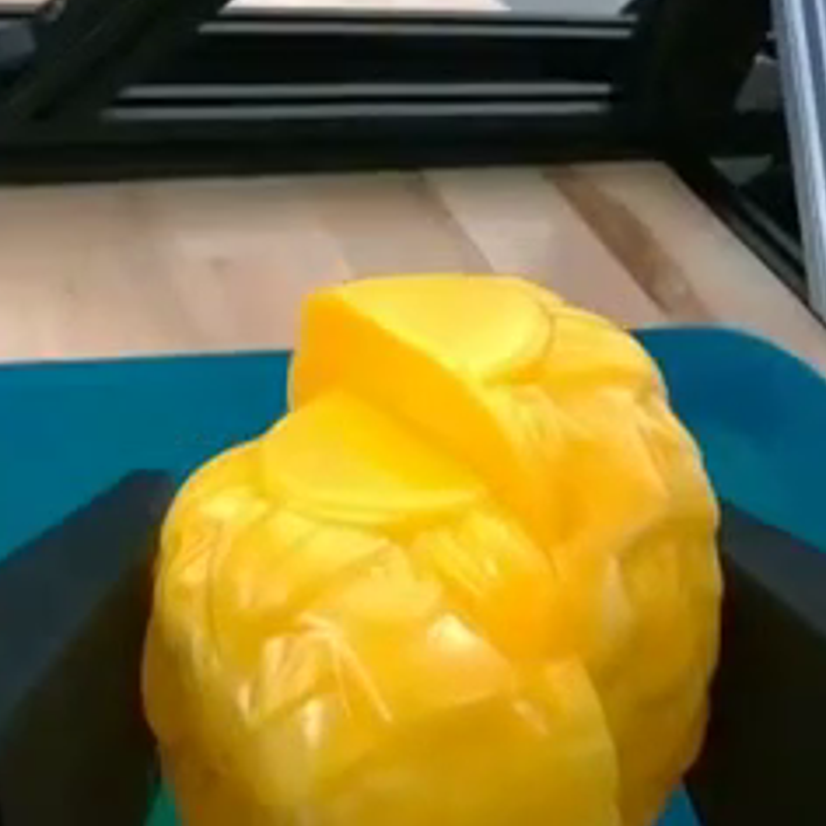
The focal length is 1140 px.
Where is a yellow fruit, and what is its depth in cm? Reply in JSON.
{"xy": [439, 575], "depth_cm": 7.6}
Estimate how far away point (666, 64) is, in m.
0.37
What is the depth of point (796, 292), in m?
0.35
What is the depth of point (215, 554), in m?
0.08
